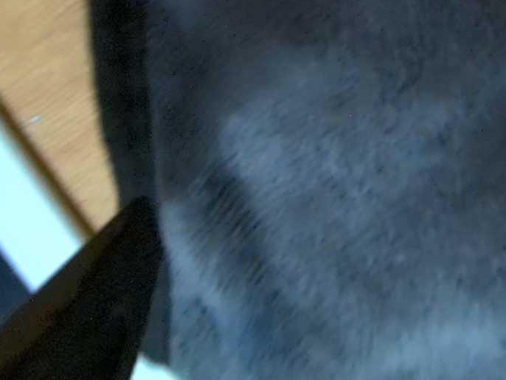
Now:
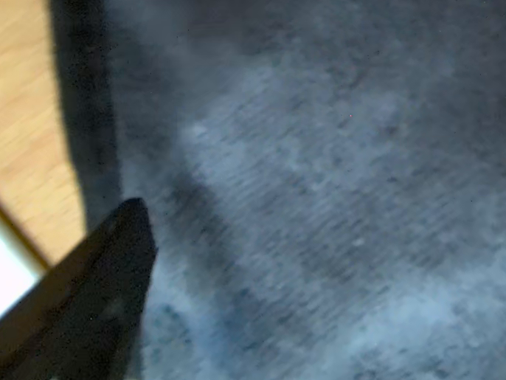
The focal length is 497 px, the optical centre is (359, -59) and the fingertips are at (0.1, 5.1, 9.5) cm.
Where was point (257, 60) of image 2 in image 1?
[300, 52]
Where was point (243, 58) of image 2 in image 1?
[285, 49]
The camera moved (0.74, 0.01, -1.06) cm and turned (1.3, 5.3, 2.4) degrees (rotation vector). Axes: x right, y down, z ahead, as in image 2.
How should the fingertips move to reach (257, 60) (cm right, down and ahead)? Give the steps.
Match in image 1: (300, 52)
Lens distortion: small
Without the rotation = (300, 52) rotated by (-1.3, -5.3, -2.4) degrees = (257, 69)
Shift in y = 69 - 60 = 9 px, too small to triangulate
Depth ≈ 10.7 cm
Right of the camera ≈ -2.2 cm
Down from the camera ≈ 2.4 cm
Offset = (right, down, depth) - fingertips = (-2.2, 2.4, 10.7) - (0.1, 5.1, 9.5) = (-2.3, -2.7, 1.2) cm
Is that point where the fingertips would close? no
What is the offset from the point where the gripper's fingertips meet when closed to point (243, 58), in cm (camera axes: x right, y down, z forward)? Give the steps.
Match in image 1: (285, 49)
Lens distortion: small
Without the rotation = (285, 49) rotated by (-1.3, -5.3, -2.4) degrees = (242, 67)
Shift in y = 67 - 58 = 9 px, too small to triangulate
Depth ≈ 10.7 cm
Right of the camera ≈ -2.5 cm
Down from the camera ≈ 2.3 cm
Offset = (right, down, depth) - fingertips = (-2.5, 2.3, 10.7) - (0.1, 5.1, 9.5) = (-2.6, -2.8, 1.2) cm
Is that point where the fingertips would close? no
